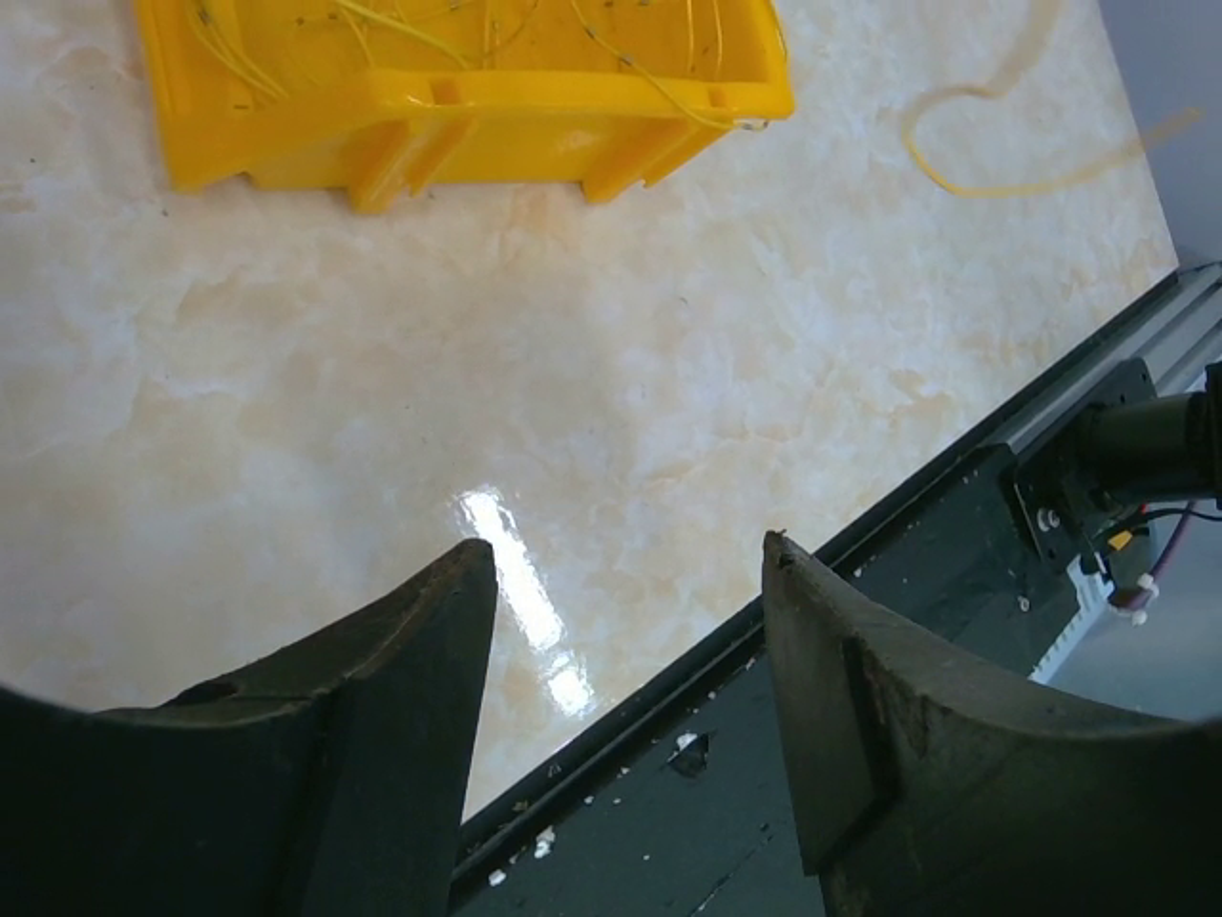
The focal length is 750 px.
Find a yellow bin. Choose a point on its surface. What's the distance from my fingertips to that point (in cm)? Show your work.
Where the fingertips would meet: at (625, 556), depth ≈ 14.9 cm
Yellow bin: at (375, 100), depth ≈ 16.9 cm
Ahead = object depth - fingertip depth = 16.9 - 14.9 = 2.0 cm
Right of the fingertips ≈ -5.7 cm
Down from the fingertips ≈ -10.1 cm
Distance = √(ahead² + right² + down²) = √(2.0² + (-5.7)² + (-10.1)²) = 11.8 cm
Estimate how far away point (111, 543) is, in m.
0.196
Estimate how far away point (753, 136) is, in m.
0.344
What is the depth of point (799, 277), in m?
0.350
